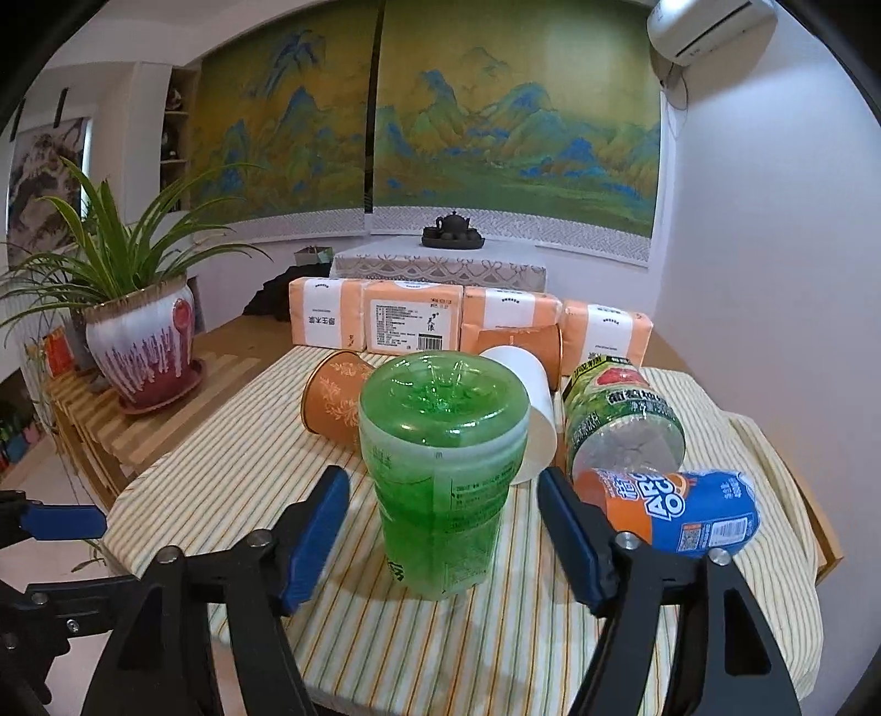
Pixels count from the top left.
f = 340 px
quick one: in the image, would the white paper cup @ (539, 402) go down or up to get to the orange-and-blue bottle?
Down

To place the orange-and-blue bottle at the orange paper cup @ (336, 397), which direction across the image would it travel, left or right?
Left

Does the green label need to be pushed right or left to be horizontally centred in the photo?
Left

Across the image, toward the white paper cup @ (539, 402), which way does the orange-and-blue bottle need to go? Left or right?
Left

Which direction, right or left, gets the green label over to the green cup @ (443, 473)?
Left

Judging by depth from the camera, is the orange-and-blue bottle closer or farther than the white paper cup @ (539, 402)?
Closer

